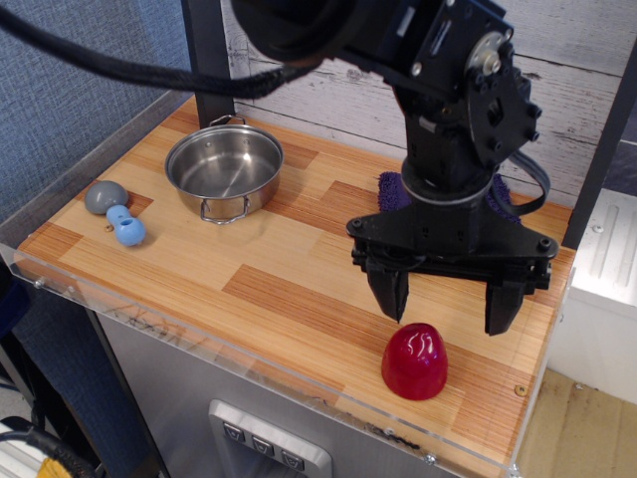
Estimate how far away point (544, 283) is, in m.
0.300
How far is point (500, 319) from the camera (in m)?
0.318
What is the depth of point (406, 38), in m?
0.194
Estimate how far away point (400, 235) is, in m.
0.306
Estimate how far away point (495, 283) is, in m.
0.303
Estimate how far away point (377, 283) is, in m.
0.324
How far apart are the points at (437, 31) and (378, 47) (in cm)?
2.1
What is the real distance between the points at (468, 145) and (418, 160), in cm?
2.6
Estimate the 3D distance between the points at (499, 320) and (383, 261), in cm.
6.9
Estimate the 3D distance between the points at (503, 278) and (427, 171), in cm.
7.7
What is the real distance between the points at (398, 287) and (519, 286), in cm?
6.7
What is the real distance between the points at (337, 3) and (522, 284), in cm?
18.9
